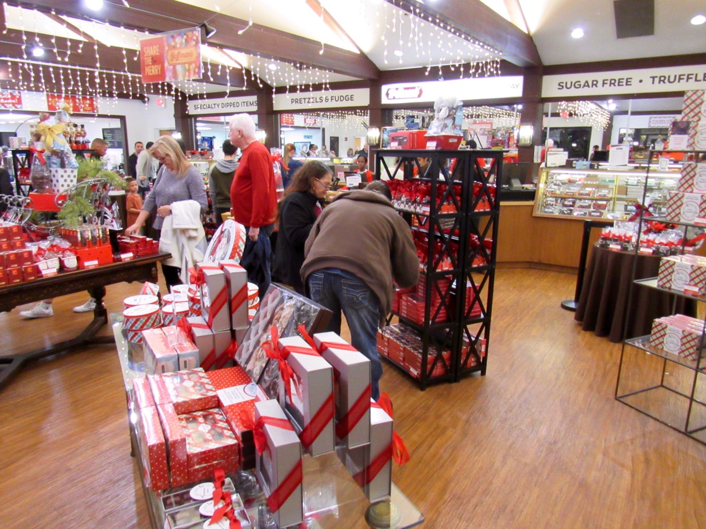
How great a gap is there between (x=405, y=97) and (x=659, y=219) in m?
9.55

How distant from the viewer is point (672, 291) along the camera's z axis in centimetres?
295

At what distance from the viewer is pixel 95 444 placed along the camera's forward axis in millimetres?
2705

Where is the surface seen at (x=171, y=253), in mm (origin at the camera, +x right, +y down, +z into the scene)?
(-1470, -91, 3803)

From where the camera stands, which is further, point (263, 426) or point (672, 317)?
point (672, 317)

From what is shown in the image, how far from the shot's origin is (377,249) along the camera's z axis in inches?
93.5

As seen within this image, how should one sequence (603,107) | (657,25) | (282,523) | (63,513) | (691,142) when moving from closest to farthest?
1. (282,523)
2. (63,513)
3. (691,142)
4. (657,25)
5. (603,107)

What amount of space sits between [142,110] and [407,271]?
1632 cm

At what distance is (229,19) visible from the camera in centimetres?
868

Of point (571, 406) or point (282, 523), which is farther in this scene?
point (571, 406)

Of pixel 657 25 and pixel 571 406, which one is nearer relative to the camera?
pixel 571 406

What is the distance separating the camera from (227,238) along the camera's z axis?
8.21ft

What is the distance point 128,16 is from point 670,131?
7.59m

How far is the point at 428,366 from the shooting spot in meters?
3.44

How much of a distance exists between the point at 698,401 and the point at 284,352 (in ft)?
10.2

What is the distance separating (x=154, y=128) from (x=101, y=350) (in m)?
14.4

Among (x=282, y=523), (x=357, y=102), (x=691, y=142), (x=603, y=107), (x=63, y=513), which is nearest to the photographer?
(x=282, y=523)

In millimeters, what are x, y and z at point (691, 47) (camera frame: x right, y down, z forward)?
(5761, -3698, 7992)

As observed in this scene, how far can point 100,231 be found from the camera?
11.5 feet

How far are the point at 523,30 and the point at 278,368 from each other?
30.5ft

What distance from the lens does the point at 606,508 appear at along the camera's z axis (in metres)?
2.27

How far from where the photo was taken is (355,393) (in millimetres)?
1167

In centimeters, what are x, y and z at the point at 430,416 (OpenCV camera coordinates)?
(50, 99, 304)
